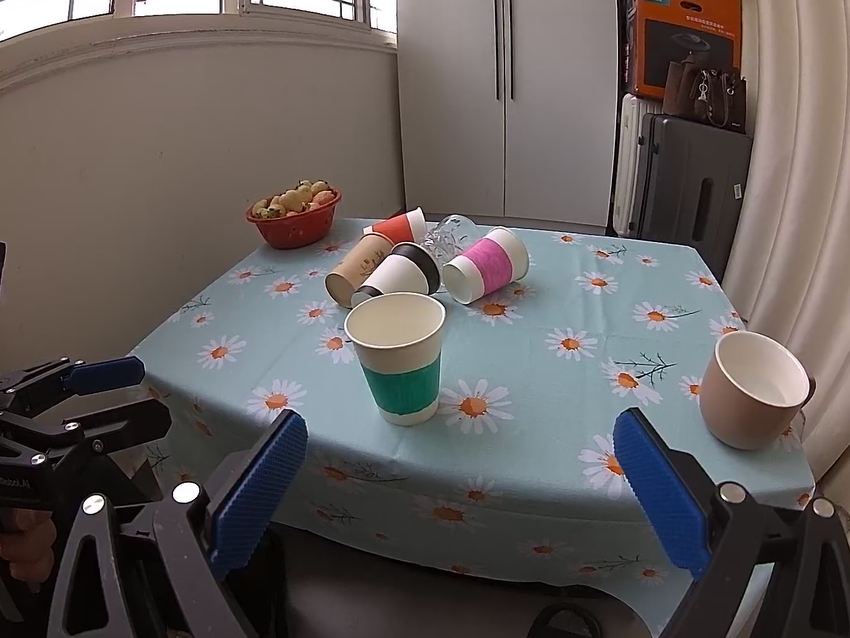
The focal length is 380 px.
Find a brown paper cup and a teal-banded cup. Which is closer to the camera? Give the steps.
Brown paper cup: pixel (374, 247), depth ≈ 46.8 cm
Teal-banded cup: pixel (394, 331), depth ≈ 30.0 cm
Depths: 30.0 < 46.8
Closer: teal-banded cup
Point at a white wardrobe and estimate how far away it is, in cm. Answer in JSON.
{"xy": [509, 66], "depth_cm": 140.4}
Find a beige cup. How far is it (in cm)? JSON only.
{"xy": [757, 385], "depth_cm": 27.1}
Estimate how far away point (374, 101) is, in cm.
144.4
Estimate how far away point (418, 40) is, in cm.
141.8
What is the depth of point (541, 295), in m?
0.473
